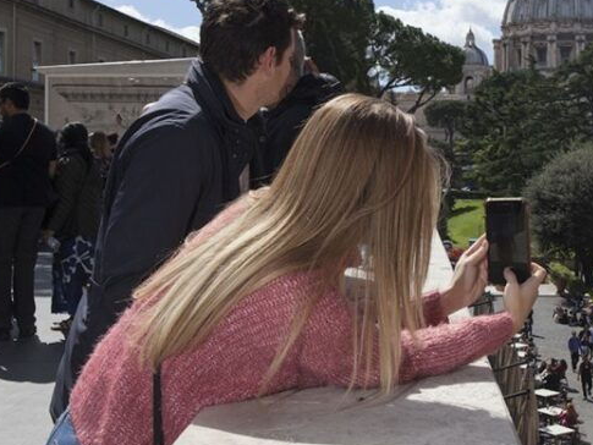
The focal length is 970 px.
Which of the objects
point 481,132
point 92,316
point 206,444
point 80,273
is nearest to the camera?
point 206,444

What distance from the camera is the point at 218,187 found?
2693mm

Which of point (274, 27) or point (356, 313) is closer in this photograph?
point (356, 313)

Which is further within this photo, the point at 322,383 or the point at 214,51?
the point at 214,51

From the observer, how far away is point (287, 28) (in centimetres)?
285

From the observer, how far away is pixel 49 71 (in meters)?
12.5

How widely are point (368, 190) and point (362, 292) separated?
0.20 meters

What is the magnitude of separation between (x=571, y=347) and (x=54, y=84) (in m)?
16.8

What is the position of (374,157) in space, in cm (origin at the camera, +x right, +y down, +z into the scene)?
(15, -13, 188)

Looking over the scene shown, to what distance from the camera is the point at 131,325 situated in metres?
1.95

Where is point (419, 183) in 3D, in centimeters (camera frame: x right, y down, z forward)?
(24, -8, 191)

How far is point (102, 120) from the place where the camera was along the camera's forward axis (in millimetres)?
12401

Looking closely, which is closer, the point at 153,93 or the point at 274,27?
the point at 274,27

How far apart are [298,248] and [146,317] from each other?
1.03ft

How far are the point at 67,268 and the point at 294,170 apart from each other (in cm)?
470

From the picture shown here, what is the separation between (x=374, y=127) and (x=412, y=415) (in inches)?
21.9

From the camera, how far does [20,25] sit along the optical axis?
36389mm

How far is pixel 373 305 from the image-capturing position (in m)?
1.89

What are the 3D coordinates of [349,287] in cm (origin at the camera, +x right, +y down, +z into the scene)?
(11, 13, 194)

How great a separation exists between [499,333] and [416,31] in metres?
54.8

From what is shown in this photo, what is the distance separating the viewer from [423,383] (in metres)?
2.08

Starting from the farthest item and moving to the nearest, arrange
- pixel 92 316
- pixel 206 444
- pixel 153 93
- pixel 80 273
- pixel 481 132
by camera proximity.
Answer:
pixel 481 132 → pixel 153 93 → pixel 80 273 → pixel 92 316 → pixel 206 444

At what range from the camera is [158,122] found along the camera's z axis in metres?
2.59
